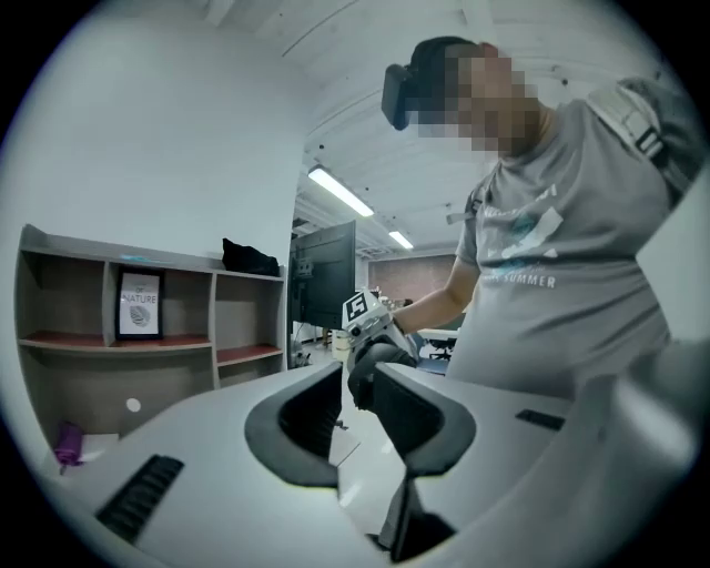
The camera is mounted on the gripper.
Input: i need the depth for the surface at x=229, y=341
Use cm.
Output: Approx. 53.7 cm
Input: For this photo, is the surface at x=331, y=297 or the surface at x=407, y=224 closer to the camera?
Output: The surface at x=331, y=297
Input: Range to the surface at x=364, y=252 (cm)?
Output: Approx. 463.4 cm
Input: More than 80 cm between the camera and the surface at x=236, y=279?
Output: No
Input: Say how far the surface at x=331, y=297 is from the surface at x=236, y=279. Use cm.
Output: Approx. 63.2 cm
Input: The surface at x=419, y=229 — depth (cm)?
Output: Approx. 366.5 cm
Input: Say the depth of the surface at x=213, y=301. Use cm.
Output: Approx. 42.2 cm
